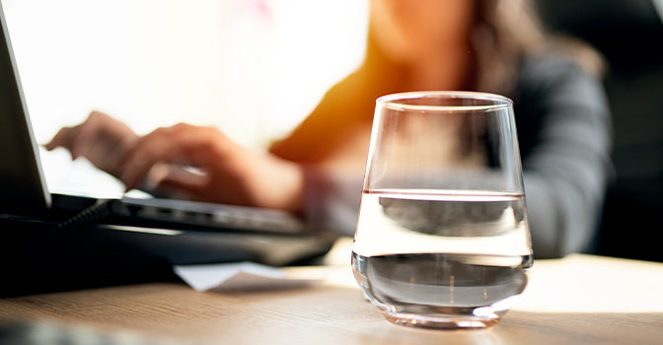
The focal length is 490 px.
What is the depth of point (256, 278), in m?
0.394
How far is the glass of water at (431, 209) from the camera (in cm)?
23.8
